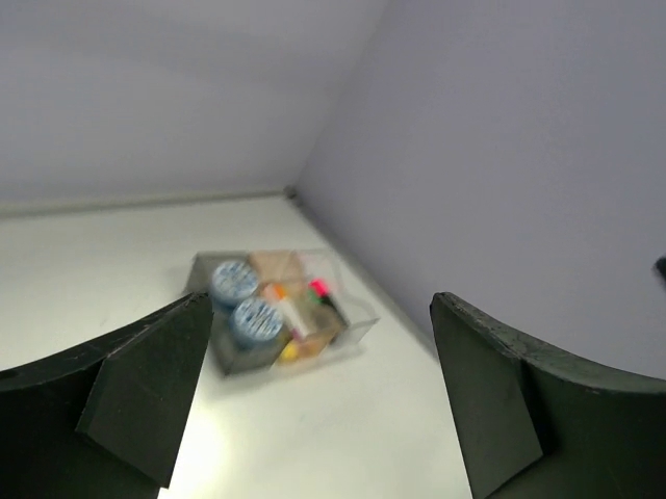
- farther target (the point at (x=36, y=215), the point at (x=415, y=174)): the point at (x=415, y=174)
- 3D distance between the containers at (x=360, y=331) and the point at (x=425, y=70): 467 mm
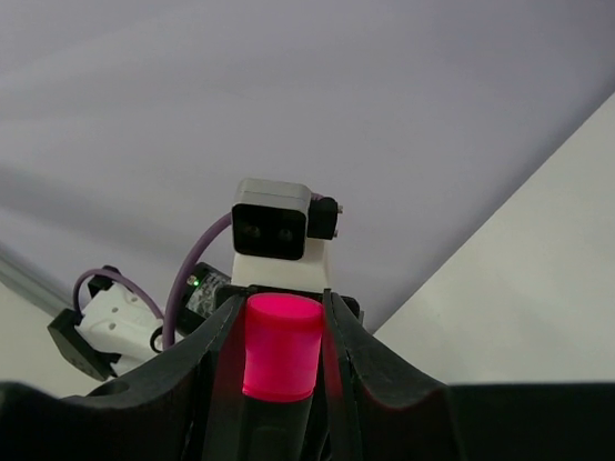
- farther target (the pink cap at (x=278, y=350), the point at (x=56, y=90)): the point at (x=56, y=90)
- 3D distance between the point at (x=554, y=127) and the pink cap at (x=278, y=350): 665 mm
